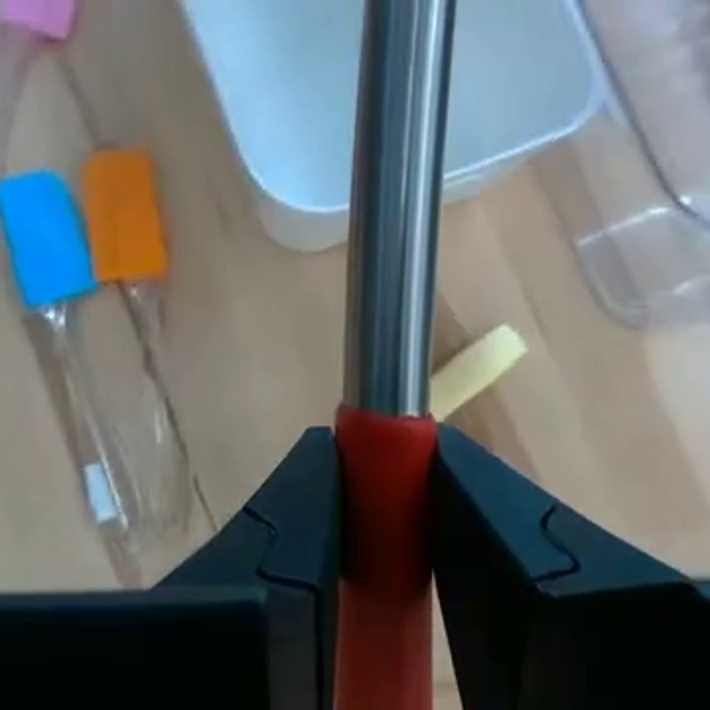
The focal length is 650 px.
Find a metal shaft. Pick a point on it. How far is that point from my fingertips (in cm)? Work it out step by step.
Where the fingertips would meet: pixel (394, 460), depth ~ 10.9 cm
Metal shaft: pixel (405, 52), depth ~ 9.0 cm
Forward = object depth - fingertip depth = 9.0 - 10.9 = -1.9 cm
Right of the fingertips ~ 0.0 cm
Down from the fingertips ~ -6.0 cm
Total distance = sqrt(forward**2 + right**2 + down**2) = sqrt((-1.9)**2 + 0.0**2 + (-6.0)**2) = 6.3 cm
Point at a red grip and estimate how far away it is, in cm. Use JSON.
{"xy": [387, 444], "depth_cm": 9.1}
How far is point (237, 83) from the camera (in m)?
0.305
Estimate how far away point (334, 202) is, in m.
0.302
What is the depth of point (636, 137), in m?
0.327
